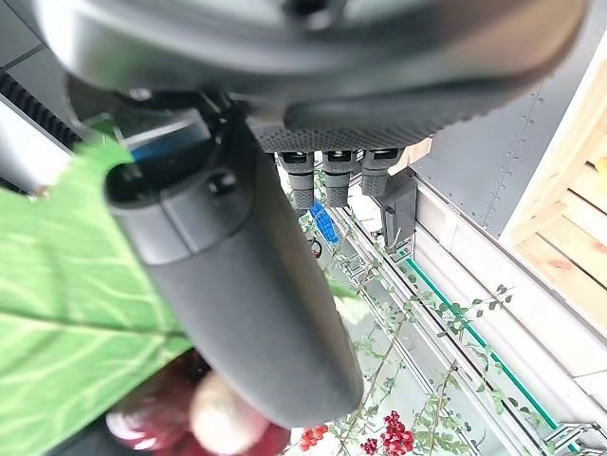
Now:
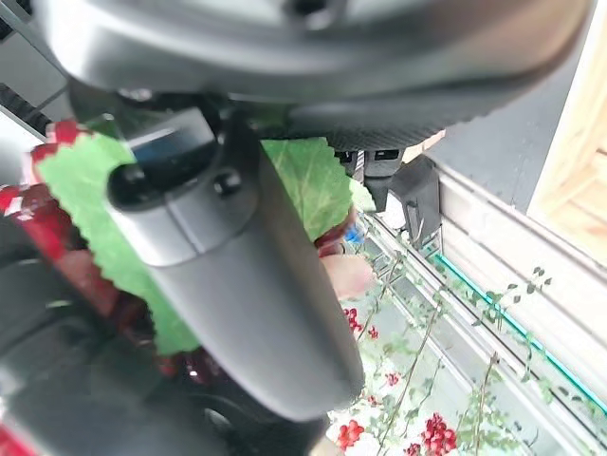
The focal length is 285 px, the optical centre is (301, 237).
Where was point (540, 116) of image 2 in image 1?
[519, 149]
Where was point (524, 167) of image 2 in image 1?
[499, 193]
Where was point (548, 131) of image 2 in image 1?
[525, 164]
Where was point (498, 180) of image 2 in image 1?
[474, 201]
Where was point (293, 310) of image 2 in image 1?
moved
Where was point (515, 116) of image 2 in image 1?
[497, 146]
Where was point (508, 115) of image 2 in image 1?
[491, 144]
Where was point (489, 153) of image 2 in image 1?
[469, 176]
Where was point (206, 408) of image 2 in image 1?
out of view
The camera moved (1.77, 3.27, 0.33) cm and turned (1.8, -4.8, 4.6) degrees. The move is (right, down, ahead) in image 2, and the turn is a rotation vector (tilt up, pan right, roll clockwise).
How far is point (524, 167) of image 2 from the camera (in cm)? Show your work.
Same point in image 1: (499, 193)
Lens distortion: small
Without the rotation = (499, 193) rotated by (-1.8, 4.8, -4.6) degrees = (531, 182)
Shift in y = 182 − 167 = 15 px
Pixels from centre = 182 − 237 = -55 px
Depth = (focal length × move down − pixels from centre × move ahead) / shift = (285 × 3.27 − (-55) × 0.33) / 15 = (931.95 − (-18.15)) / 15 = 950.1 / 15 = 63.3 cm
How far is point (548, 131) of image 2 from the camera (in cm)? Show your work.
Same point in image 1: (525, 164)
Lens distortion: small
Without the rotation = (525, 164) rotated by (-1.8, 4.8, -4.6) degrees = (557, 149)
Shift in y = 149 − 131 = 18 px
Pixels from centre = 149 − 237 = -88 px
Depth = (focal length × move down − pixels from centre × move ahead) / shift = (285 × 3.27 − (-88) × 0.33) / 18 = (931.95 − (-29.04)) / 18 = 960.99 / 18 = 53.4 cm
